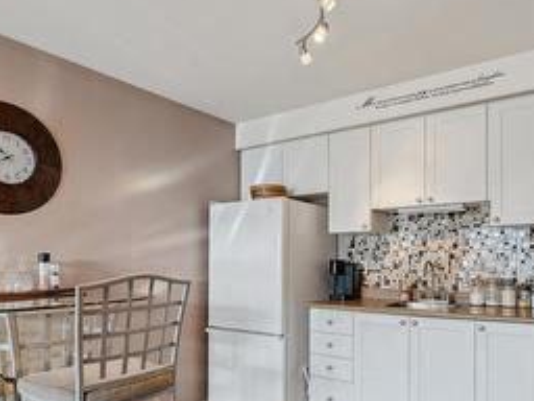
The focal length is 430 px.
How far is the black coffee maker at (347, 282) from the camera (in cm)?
339.5
